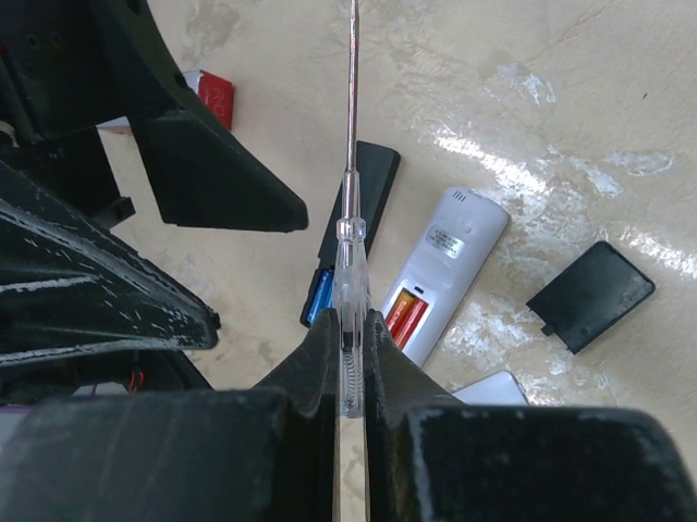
Input: Moving the white remote at column 447, row 255 toward the black cover at column 590, row 295: is that a move to the left or to the right in this view?
Output: right
Input: Which direction, right or left, would a robot push the black remote at column 377, row 174 to get it to the black cover at column 590, row 295?
Output: right
Input: Which way across the photo must the black cover at column 590, row 295 be dragged so that it reaches the screwdriver at column 349, row 245? Answer right or left.
Output: left
Input: Is the black remote at column 377, row 174 positioned nearer to the camera than the screwdriver at column 349, row 245, or farther away from it? Answer with closer or farther.
Output: farther
